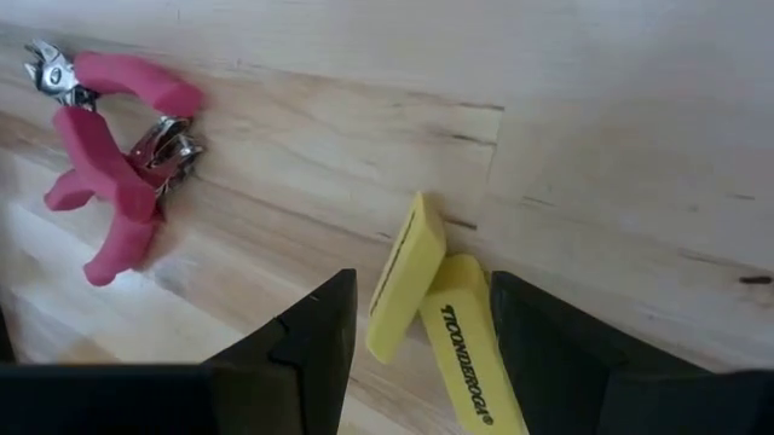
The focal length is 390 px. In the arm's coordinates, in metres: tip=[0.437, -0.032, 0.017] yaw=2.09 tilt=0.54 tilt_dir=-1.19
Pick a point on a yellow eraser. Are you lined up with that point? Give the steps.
Yellow eraser: pixel (417, 254)
Where the gripper would land: (451, 262)
Error right in the picture ≈ -0.008 m
Error up in the picture ≈ 0.004 m
Picture right, in the arm's axes = (cos(yaw), sin(yaw)) = (cos(2.09), sin(2.09)) = (-0.496, 0.868)
Picture up, in the arm's axes = (-sin(yaw), cos(yaw)) = (-0.868, -0.496)
Move = error right × picture right + error up × picture up = -0.008 × (-0.496, 0.868) + 0.004 × (-0.868, -0.496) = (0.000, -0.009) m
New position = tip + move = (0.437, -0.032) + (0.000, -0.009) = (0.437, -0.041) m
Length of the move = √(0.000² + (-0.009)²) = 0.009 m
Lined up (within 0.02 m)? 0.009 < 0.02, so yes
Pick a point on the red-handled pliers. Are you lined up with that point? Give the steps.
Red-handled pliers: pixel (130, 179)
Where the gripper would land: (451, 262)
Error right in the picture ≈ -0.146 m
Error up in the picture ≈ 0.015 m
Picture right, in the arm's axes = (cos(yaw), sin(yaw)) = (cos(2.09), sin(2.09)) = (-0.496, 0.868)
Picture up, in the arm's axes = (-sin(yaw), cos(yaw)) = (-0.868, -0.496)
Move = error right × picture right + error up × picture up = -0.146 × (-0.496, 0.868) + 0.015 × (-0.868, -0.496) = (0.059, -0.134) m
New position = tip + move = (0.437, -0.032) + (0.059, -0.134) = (0.496, -0.166) m
Length of the move = √(0.059² + (-0.134)²) = 0.146 m
Lined up (within 0.02 m)? 0.146 ≥ 0.02, so no
